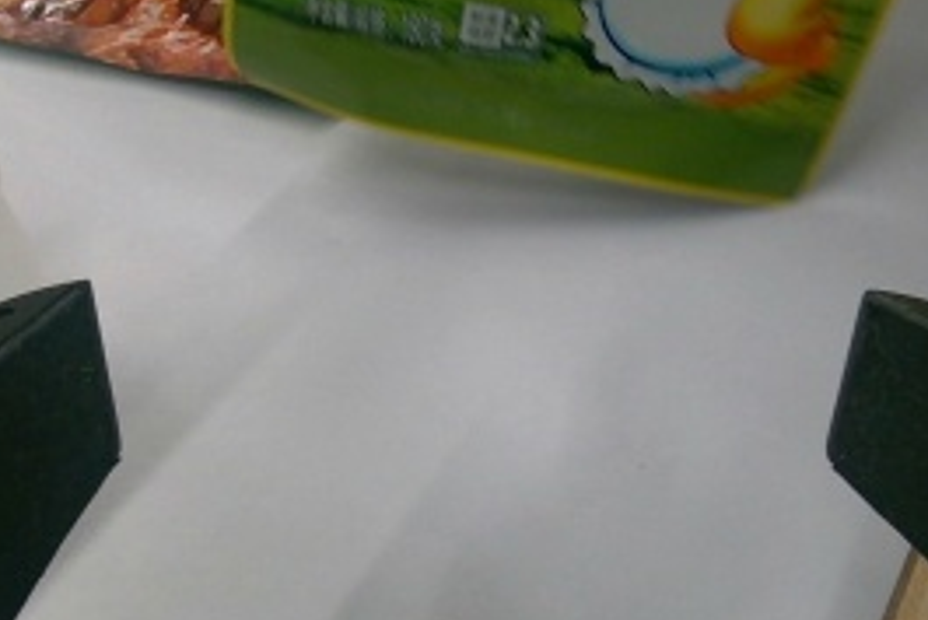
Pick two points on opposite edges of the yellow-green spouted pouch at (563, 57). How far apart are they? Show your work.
Physical size ~ 15.4 cm
Opposite edges: (232, 57), (866, 57)
Size in pixels = 866 - 232 = 634 px
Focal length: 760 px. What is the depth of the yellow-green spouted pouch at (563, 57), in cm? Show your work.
Depth = focal length * physical size / size in pixels = 760 * 15.4 / 634 = 18.5 cm
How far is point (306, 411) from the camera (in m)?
0.173
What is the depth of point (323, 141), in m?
0.228
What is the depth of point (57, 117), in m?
0.243
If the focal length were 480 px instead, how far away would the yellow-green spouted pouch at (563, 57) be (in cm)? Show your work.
Depth = focal length * physical size / size in pixels = 480 * 15.4 / 634 = 11.7 cm
